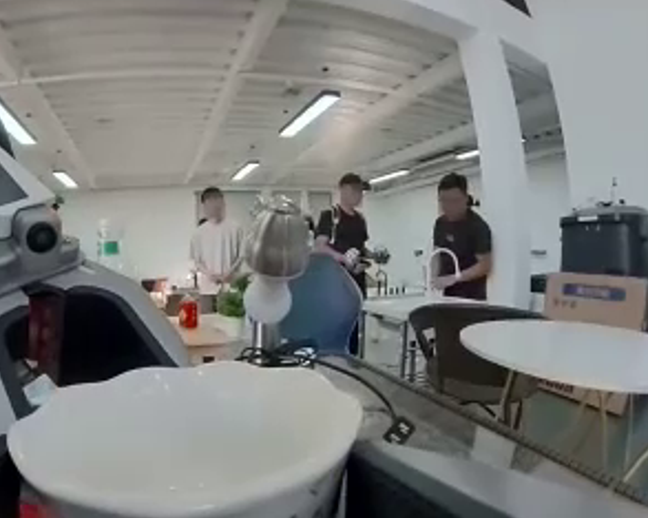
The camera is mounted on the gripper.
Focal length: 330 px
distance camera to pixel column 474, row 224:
237 centimetres.
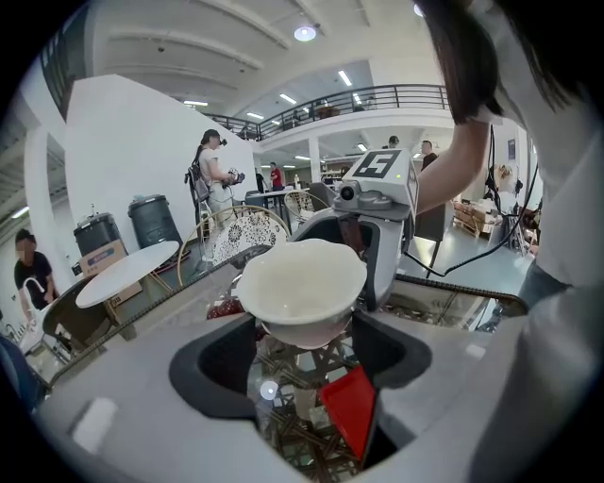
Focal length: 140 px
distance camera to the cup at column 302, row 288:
11 centimetres.
